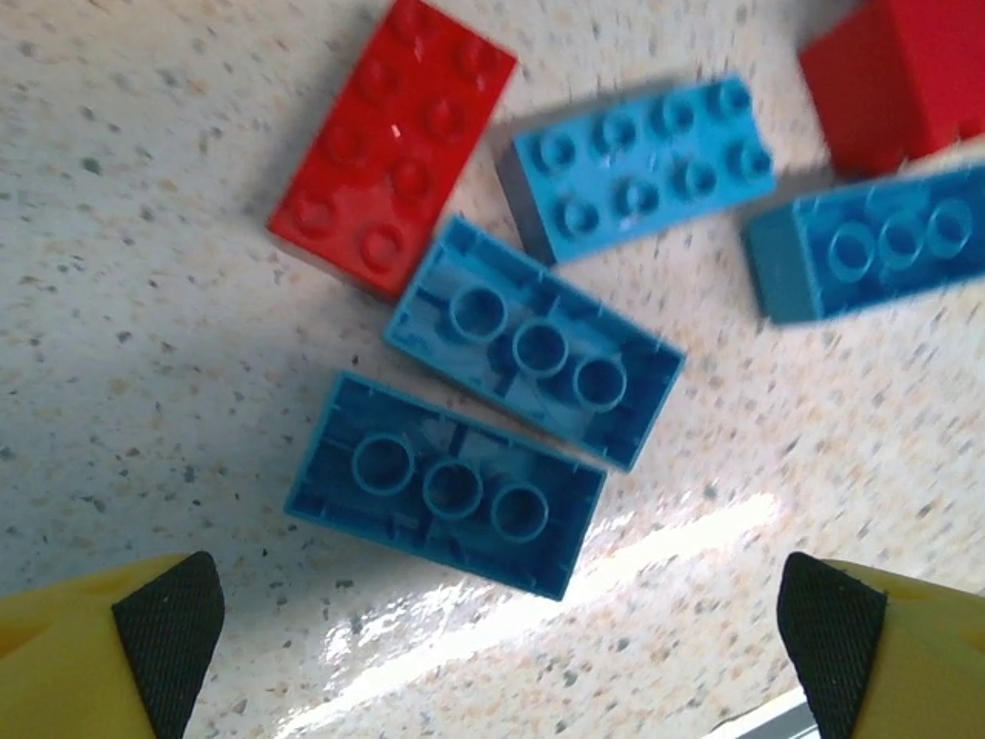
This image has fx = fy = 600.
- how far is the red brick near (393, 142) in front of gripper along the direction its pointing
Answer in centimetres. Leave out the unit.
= 7.2
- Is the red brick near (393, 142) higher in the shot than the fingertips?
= Yes.
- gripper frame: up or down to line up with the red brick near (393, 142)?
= up
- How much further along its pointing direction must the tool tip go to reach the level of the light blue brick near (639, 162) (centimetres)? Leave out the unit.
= 8.4
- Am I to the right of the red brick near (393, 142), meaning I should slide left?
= Yes.
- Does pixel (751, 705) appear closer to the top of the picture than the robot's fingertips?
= No.
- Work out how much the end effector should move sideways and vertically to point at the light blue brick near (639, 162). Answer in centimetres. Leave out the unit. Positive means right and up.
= (+3.3, +5.2)
